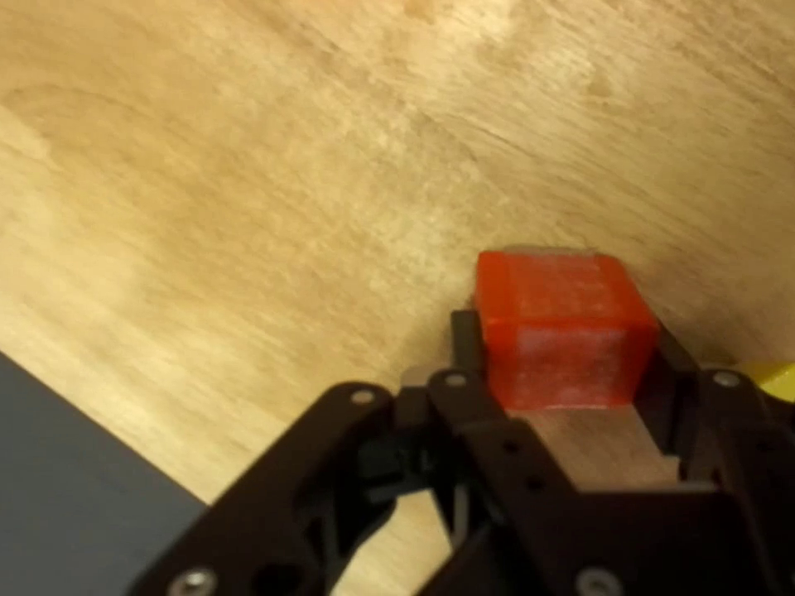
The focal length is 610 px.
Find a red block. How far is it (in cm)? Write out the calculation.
Location: (566, 317)
Edges: (483, 330), (657, 330)
Apparent size = 657 - 483 = 174 px
Physical size ≈ 4.2 cm
Depth = focal length · physical size / apparent size = 610 · 4.2 / 174 = 14.7 cm
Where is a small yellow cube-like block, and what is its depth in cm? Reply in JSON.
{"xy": [779, 377], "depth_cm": 15.9}
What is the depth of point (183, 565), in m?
0.078
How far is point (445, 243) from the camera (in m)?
0.183
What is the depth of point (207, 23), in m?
0.181
